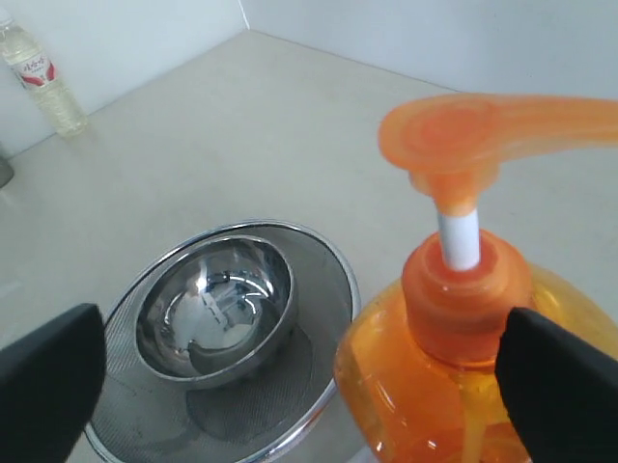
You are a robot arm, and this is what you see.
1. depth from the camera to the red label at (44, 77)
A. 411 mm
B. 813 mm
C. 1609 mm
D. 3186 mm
B
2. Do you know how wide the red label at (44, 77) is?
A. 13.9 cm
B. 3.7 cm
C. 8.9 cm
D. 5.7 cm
D
